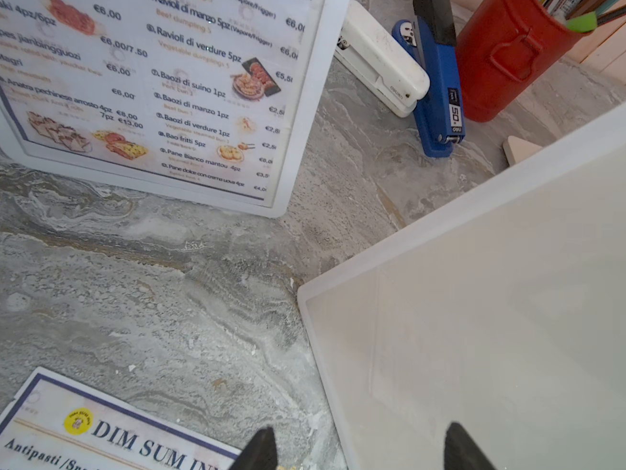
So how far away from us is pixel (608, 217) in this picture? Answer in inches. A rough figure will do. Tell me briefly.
About 3 inches.
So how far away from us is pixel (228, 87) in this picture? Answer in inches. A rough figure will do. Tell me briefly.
About 7 inches.
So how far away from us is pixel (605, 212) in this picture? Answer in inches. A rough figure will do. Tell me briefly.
About 3 inches.
